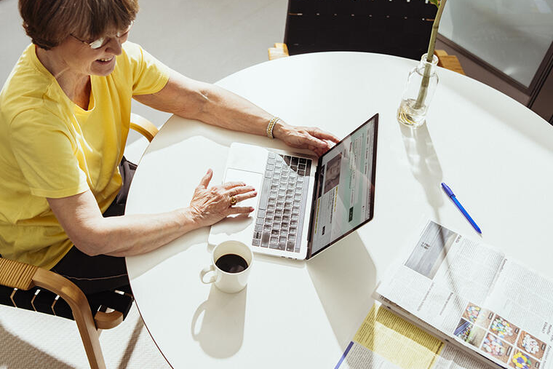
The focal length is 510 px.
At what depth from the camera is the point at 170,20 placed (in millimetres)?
3264

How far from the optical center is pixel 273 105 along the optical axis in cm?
157

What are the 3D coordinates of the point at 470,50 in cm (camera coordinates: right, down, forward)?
(115, -79, 302)

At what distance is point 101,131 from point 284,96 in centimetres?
57

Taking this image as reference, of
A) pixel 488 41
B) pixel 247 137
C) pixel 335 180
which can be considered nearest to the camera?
pixel 335 180

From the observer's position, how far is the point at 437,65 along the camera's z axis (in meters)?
1.91

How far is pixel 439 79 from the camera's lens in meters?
1.70

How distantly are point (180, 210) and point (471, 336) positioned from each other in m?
0.71

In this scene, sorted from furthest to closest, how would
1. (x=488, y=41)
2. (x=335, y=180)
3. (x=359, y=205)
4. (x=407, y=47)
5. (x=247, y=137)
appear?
(x=488, y=41) > (x=407, y=47) > (x=247, y=137) > (x=335, y=180) > (x=359, y=205)

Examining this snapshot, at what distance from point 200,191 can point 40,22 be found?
1.70ft

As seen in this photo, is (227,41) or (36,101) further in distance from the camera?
(227,41)

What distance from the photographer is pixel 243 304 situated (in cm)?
111

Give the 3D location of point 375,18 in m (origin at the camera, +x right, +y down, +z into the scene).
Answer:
(0.41, -0.69, 2.11)

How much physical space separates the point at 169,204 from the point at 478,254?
0.77 metres

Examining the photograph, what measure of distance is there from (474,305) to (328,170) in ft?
1.55

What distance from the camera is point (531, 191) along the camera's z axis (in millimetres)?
1390

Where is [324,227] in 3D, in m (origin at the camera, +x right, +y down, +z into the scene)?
(0.11, 0.10, 1.18)

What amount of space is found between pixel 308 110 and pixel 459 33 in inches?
75.5

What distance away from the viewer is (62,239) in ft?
4.59

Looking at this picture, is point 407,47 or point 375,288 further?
point 407,47

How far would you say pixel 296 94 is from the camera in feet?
5.29

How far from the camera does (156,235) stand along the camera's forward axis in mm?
1181

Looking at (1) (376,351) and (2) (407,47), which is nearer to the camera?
(1) (376,351)
